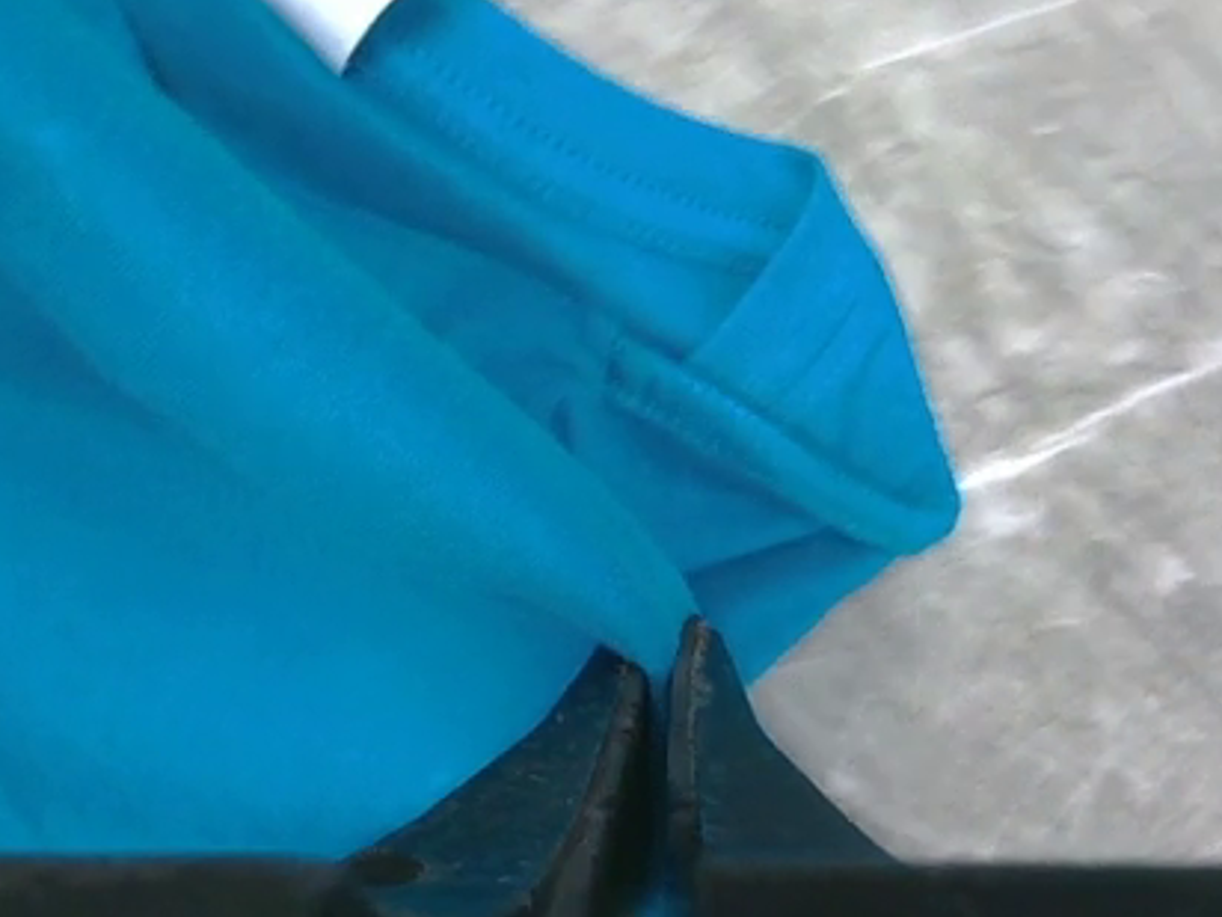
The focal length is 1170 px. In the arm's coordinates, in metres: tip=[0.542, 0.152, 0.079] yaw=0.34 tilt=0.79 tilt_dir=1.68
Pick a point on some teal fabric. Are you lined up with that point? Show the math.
Teal fabric: at (229, 411)
Spot straight below the gripper: (644, 626)
Error right in the image ≈ -0.056 m
Error up in the image ≈ 0.029 m
Image right, in the arm's axes = (cos(yaw), sin(yaw)) = (cos(0.34), sin(0.34)) = (0.943, 0.333)
Image up, in the arm's axes = (-sin(yaw), cos(yaw)) = (-0.333, 0.943)
Move = error right × image right + error up × image up = -0.056 × (0.943, 0.333) + 0.029 × (-0.333, 0.943) = (-0.062, 0.009) m
Goal = tip + move = (0.542, 0.152) + (-0.062, 0.009) = (0.480, 0.161) m
Length of the move = √((-0.062)² + 0.009²) = 0.063 m
Lined up (within 0.02 m)? 0.063 ≥ 0.02, so no
